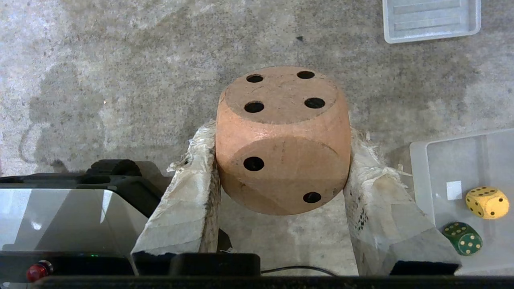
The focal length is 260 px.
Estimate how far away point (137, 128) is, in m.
0.60
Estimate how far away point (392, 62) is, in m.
0.54
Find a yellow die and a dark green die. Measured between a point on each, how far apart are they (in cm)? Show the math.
Yellow die: pixel (486, 202), depth ≈ 51.4 cm
Dark green die: pixel (462, 239), depth ≈ 52.7 cm
Offset across the image ≈ 8.7 cm
Depth offset = 52.7 - 51.4 = 1.3 cm
Total distance = √(offset across the image² + depth offset²) = √(8.7² + 1.3²) = 8.8 cm
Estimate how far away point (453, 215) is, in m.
0.58
